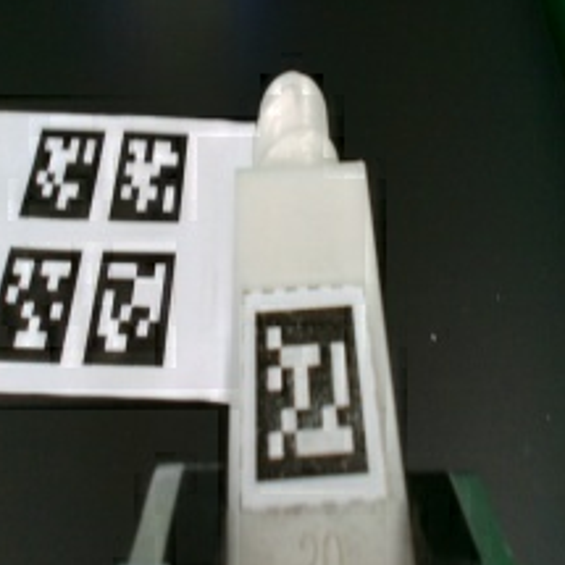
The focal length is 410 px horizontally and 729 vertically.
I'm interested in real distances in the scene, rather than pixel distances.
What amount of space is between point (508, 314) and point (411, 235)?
6.6cm

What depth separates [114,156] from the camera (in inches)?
11.78

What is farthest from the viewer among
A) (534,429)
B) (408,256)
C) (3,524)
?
(408,256)

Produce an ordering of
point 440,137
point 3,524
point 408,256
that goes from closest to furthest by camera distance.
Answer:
point 3,524 → point 408,256 → point 440,137

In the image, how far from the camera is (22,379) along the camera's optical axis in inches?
9.62

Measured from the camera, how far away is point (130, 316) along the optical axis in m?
0.259

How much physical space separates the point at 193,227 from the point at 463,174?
0.195 m

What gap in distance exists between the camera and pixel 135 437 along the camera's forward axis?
0.235m

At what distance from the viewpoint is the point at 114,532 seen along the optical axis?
8.60 inches

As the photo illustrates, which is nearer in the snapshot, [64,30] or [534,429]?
[534,429]

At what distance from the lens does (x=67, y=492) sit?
0.225 metres

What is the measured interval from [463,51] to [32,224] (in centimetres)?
33.5

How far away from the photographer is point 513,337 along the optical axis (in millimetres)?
260

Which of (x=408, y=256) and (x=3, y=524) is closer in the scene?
(x=3, y=524)

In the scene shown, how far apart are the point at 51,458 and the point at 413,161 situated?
258mm

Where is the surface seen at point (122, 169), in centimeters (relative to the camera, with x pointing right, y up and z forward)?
(-11.4, 4.5, 29.6)

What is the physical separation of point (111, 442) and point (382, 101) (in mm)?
235

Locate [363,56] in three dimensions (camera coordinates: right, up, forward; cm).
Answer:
(6.7, 10.4, 33.9)

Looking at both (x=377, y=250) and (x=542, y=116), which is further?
(x=542, y=116)

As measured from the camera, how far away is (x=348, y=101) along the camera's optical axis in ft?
1.060

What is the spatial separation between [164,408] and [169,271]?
5.4cm

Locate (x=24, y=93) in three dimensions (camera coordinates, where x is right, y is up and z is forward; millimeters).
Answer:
(-196, 81, 318)

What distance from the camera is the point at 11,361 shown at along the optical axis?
248mm
